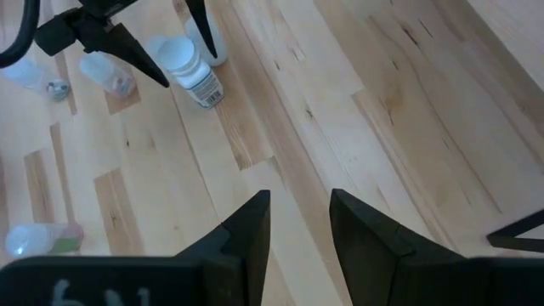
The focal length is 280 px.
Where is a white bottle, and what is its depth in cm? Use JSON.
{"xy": [178, 56], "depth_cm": 27.3}
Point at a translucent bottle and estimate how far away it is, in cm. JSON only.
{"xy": [35, 239], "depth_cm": 27.5}
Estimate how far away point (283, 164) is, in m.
0.32
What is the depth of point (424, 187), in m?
0.29
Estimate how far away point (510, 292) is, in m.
0.04
